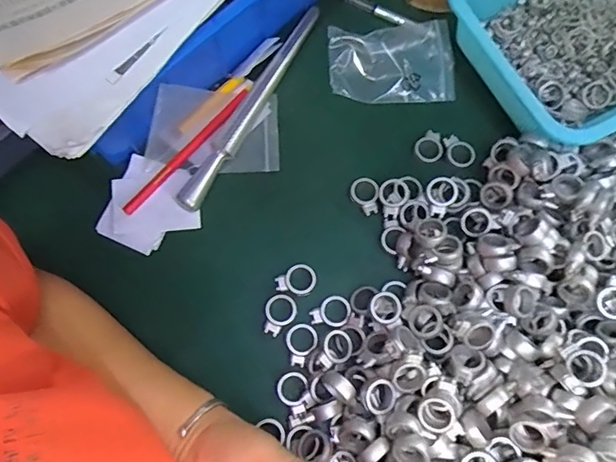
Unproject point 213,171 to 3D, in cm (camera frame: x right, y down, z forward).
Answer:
(-8.6, -5.4, 44.8)

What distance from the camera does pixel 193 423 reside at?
1.059ft

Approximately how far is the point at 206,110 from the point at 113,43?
0.101 metres

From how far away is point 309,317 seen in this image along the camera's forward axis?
413mm

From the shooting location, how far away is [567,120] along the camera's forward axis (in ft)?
1.480

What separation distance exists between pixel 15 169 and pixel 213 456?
30.7cm

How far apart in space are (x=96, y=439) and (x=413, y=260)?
273 millimetres

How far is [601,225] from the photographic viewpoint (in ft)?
1.381

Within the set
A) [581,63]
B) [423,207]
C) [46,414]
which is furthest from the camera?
[581,63]

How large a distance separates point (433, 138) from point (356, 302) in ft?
0.575

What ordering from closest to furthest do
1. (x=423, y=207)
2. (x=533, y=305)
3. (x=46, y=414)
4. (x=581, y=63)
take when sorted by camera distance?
(x=46, y=414), (x=533, y=305), (x=423, y=207), (x=581, y=63)

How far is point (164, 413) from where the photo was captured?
0.331 m

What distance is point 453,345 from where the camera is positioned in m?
0.386

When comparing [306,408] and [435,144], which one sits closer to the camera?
[306,408]

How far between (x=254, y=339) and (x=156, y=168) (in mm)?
182

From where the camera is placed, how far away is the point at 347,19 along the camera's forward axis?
521 millimetres

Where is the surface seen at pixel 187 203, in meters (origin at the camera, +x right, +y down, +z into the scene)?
(-0.106, -0.024, 0.433)

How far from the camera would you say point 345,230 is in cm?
43.7

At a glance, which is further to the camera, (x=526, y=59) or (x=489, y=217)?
(x=526, y=59)

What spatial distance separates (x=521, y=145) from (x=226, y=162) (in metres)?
0.262

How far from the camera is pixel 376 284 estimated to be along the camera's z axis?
0.422m

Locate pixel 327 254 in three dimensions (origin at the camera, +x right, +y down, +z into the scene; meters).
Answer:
(0.017, 0.021, 0.431)
